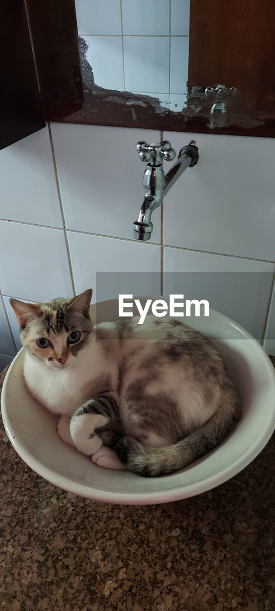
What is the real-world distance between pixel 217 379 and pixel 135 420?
0.53 ft

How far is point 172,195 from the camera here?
880 millimetres

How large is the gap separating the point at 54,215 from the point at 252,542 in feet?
2.60

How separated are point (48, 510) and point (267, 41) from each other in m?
0.83

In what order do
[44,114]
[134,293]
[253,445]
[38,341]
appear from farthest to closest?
[134,293] > [44,114] > [38,341] > [253,445]

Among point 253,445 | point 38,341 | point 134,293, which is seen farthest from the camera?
point 134,293

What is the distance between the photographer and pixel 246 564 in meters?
0.61

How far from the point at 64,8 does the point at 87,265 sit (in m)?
0.53

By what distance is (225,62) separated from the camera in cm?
71

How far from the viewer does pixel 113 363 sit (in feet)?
2.72

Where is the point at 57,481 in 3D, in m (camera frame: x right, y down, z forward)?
(-0.11, 0.23, 0.56)

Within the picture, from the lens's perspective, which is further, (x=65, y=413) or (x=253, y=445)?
(x=65, y=413)

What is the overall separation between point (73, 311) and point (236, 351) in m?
0.31

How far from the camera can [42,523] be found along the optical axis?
0.68m

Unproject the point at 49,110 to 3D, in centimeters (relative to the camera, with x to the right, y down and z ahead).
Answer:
(-18, -41, 88)

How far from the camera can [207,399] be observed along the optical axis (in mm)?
731

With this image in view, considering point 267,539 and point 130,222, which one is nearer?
point 267,539

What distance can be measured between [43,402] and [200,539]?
34 cm

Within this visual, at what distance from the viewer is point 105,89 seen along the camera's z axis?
814mm

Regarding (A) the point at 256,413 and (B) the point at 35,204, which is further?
(B) the point at 35,204

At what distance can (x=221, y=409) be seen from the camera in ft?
2.34

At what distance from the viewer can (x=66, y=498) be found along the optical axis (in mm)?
717

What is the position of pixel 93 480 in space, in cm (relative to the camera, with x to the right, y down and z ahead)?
(-6, 24, 59)
